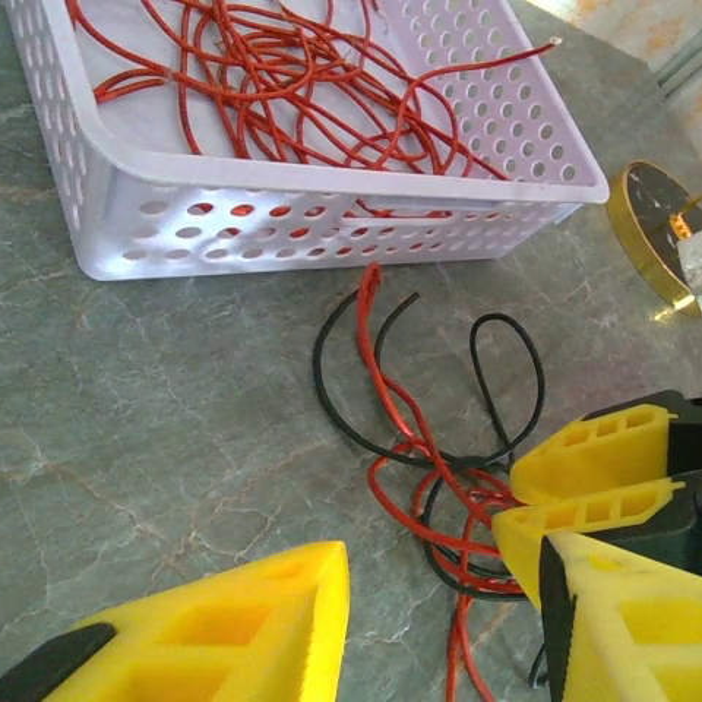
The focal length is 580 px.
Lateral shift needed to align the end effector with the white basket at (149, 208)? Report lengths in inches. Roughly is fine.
Left by 4in.
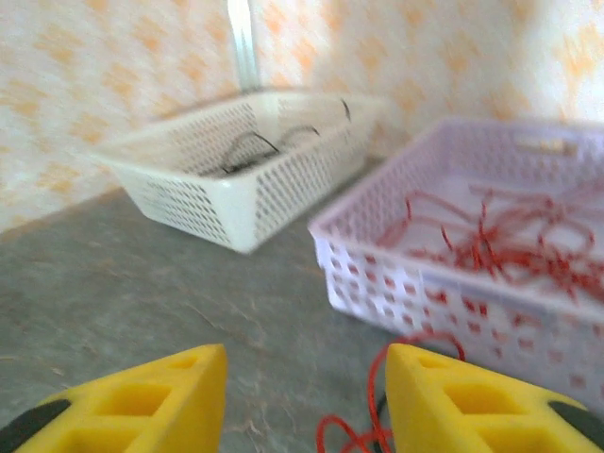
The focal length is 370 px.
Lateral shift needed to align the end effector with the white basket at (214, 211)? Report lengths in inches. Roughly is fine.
Left by 4in.
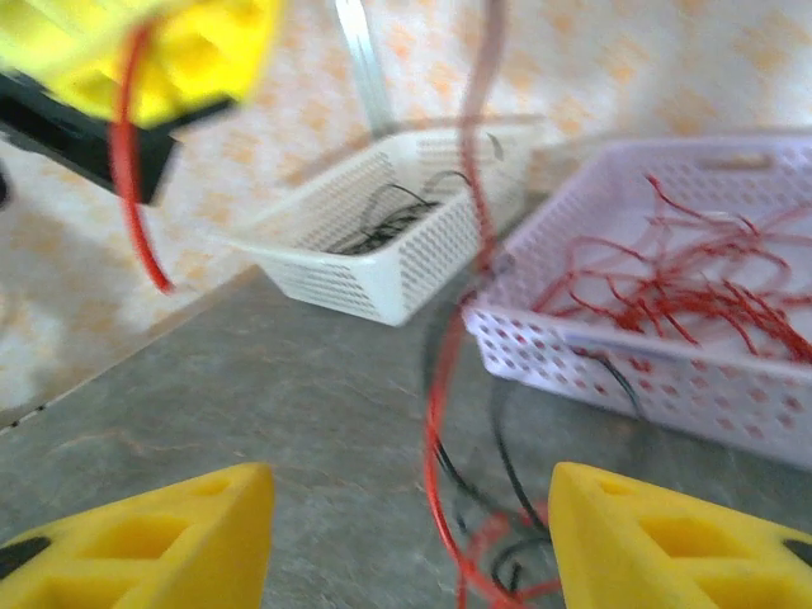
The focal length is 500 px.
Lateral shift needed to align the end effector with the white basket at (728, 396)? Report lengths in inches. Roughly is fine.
Right by 7in.
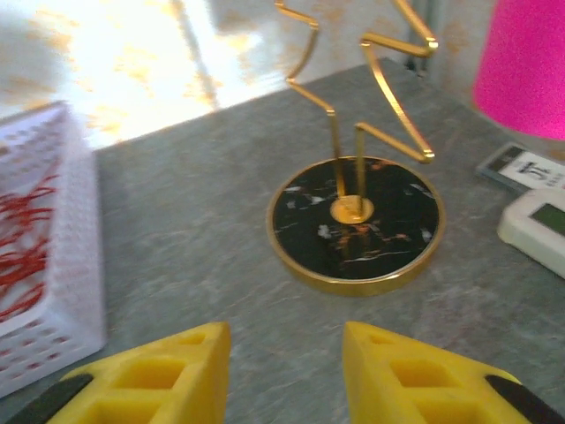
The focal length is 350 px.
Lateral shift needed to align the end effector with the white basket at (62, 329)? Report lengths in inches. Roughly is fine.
Left by 6in.
